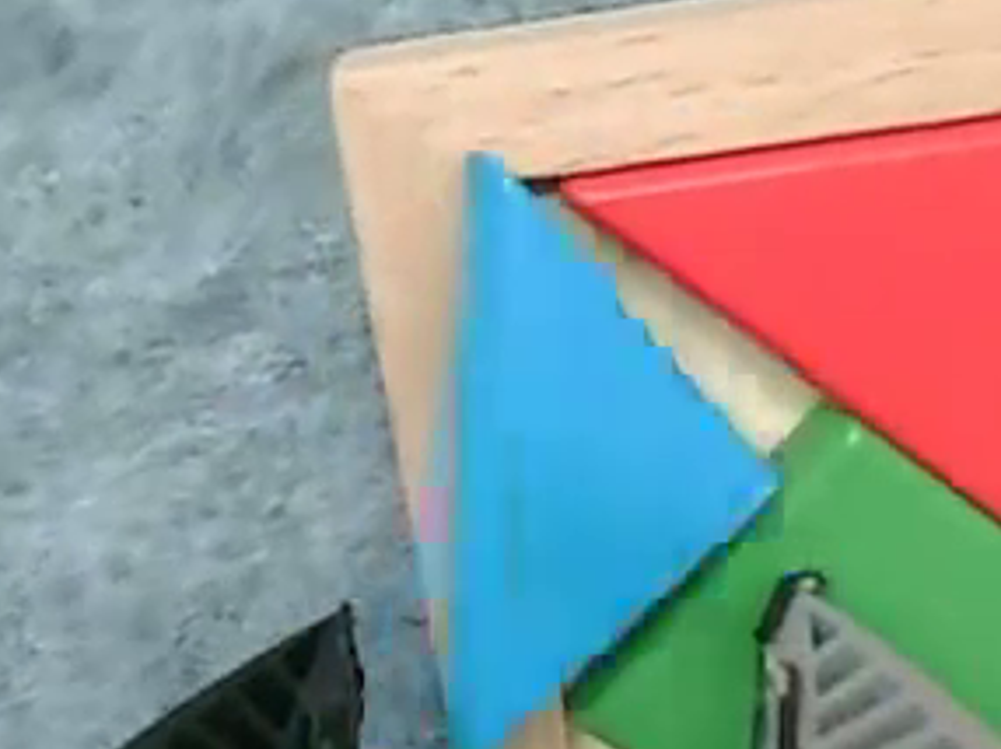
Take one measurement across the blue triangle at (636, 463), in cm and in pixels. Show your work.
Real span ≈ 2.5 cm
Edges: (458, 457), (772, 469)
Span in the image = sqrt((772 - 458)^2 + (469 - 457)^2) = 314 px
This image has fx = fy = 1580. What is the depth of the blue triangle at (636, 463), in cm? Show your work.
Distance from the camera = focal length * real span / span in the image = 1580 * 2.5 / 314 = 12.6 cm
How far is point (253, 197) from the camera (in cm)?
12.5
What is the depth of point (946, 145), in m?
0.113
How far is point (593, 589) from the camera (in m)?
0.121
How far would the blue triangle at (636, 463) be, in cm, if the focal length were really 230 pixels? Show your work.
Distance from the camera = focal length * real span / span in the image = 230 * 2.5 / 314 = 1.8 cm
